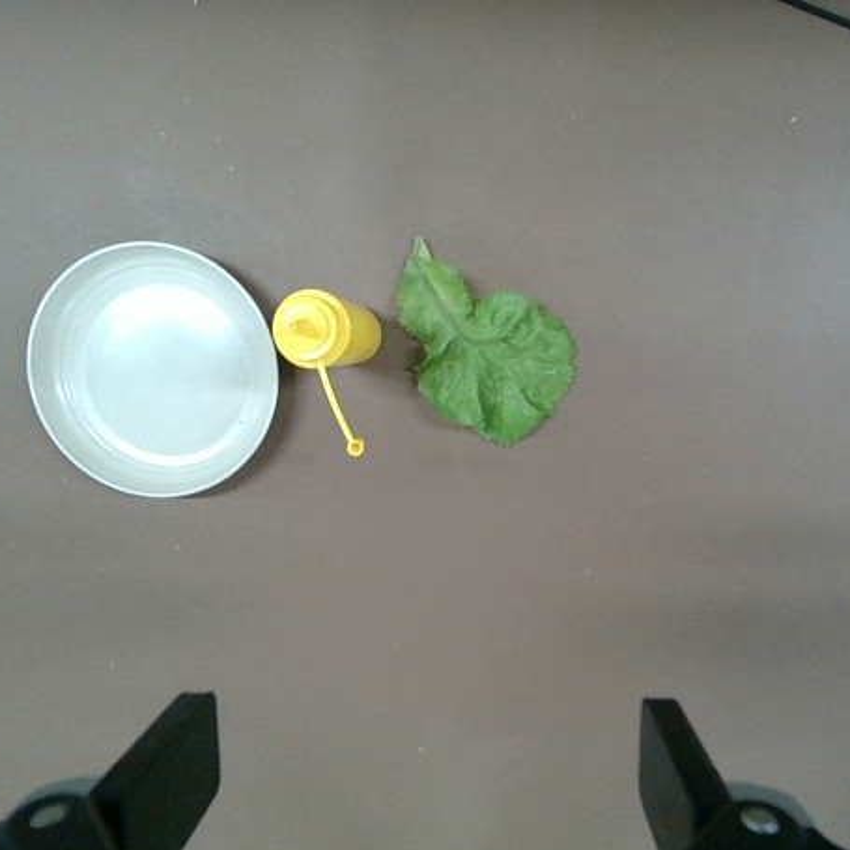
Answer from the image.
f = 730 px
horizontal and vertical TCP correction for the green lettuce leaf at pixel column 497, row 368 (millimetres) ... 26 to the right / 77 up
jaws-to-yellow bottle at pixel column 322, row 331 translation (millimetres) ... 82 to the left / 99 up / 282 forward
